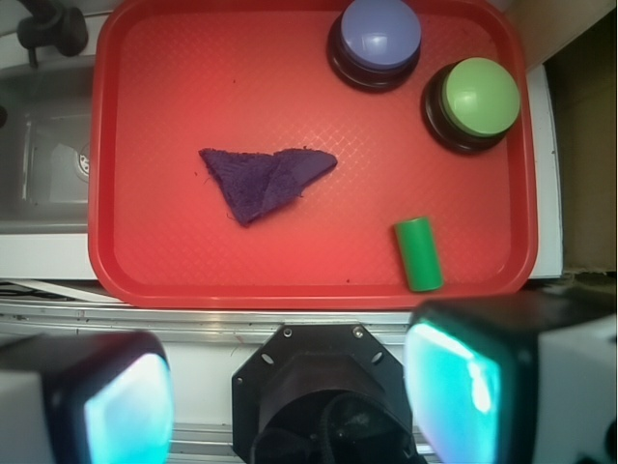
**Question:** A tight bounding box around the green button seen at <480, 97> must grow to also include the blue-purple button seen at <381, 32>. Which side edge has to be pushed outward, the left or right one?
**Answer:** Left

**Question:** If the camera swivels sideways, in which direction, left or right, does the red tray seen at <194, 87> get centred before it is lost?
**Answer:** Left

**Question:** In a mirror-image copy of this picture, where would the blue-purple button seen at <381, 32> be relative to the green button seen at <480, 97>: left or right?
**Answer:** Right

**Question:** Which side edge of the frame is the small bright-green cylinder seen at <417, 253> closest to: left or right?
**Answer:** Right

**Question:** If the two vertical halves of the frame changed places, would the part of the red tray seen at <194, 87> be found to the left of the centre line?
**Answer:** No

